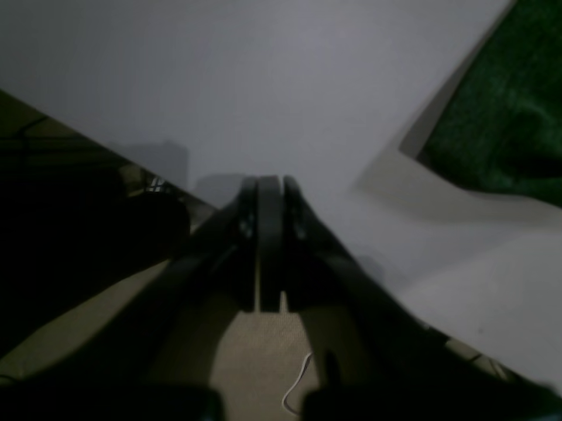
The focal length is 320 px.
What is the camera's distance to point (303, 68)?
0.152 m

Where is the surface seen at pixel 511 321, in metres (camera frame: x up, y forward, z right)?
(-0.051, 0.150, 0.106)

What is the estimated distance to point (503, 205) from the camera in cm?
14.4

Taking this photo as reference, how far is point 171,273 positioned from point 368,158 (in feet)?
0.367

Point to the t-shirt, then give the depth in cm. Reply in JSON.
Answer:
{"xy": [547, 111], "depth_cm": 13.3}

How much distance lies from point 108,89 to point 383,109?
0.146m

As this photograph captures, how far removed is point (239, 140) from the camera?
163mm

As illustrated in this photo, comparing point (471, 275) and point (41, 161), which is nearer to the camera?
point (471, 275)

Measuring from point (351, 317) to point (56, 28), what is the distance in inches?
8.54

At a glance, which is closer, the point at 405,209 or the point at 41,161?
the point at 405,209

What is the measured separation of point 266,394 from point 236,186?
3.524ft

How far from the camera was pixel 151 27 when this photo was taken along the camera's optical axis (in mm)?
163

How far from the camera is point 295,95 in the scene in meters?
0.154

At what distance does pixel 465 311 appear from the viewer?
0.504 feet

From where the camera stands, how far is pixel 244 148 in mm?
163

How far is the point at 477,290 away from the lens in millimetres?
151

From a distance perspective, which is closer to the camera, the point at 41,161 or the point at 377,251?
the point at 377,251

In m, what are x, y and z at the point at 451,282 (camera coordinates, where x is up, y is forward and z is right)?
(-0.034, 0.153, 0.080)
